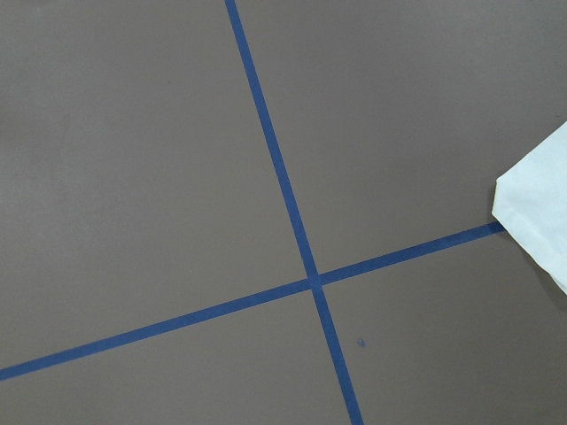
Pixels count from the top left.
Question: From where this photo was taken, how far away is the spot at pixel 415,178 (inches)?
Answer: Looks like 14.7 inches.

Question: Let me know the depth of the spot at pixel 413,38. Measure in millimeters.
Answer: Its depth is about 396 millimeters.

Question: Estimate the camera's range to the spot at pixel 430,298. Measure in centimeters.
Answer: Estimated at 35.5 centimeters.

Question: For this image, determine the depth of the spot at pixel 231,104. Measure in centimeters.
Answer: Depth: 40.0 centimeters.

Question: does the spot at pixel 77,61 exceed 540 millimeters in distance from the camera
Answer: No

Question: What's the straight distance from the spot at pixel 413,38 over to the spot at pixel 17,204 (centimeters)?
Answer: I get 41.6 centimeters.

